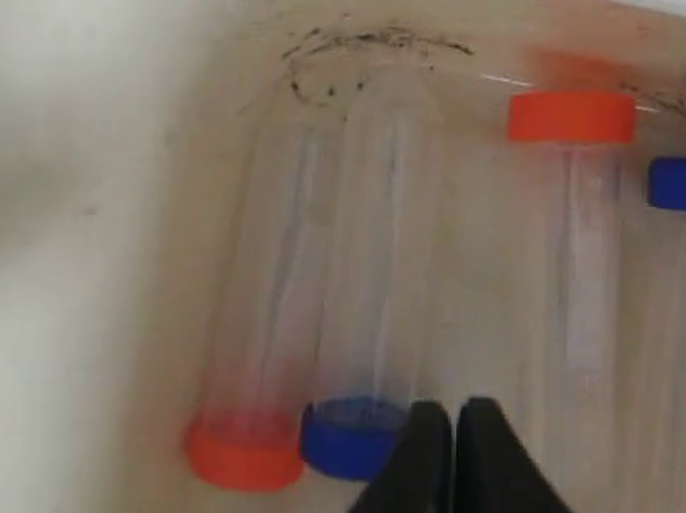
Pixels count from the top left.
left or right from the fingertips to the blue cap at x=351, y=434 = Left
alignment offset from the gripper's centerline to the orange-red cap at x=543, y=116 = Right 2.5 cm; up 2.8 cm
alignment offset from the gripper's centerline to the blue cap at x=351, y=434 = Left 3.2 cm; down 7.1 cm
